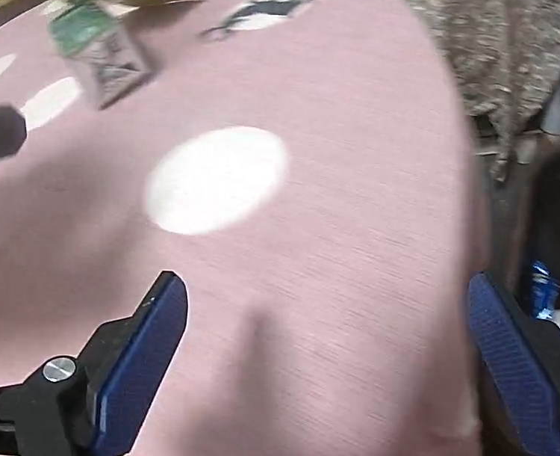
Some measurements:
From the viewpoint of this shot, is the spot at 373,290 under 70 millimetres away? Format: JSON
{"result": false}
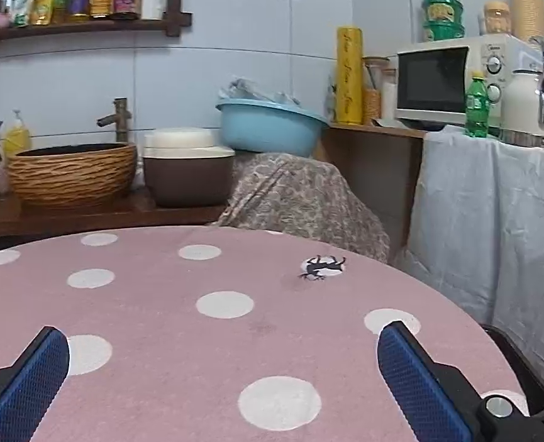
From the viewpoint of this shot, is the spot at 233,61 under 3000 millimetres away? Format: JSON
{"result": true}
